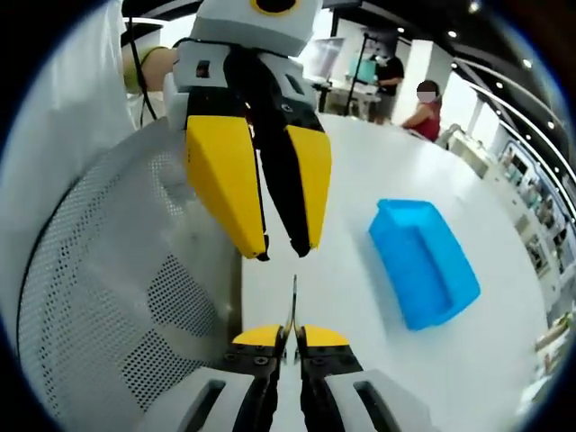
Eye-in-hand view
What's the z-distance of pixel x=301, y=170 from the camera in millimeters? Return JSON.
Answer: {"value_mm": 68}
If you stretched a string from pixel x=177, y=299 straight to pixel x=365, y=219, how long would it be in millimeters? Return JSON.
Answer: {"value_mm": 265}
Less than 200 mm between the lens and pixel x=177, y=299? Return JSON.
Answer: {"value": true}
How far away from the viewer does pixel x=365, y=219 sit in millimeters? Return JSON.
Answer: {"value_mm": 272}
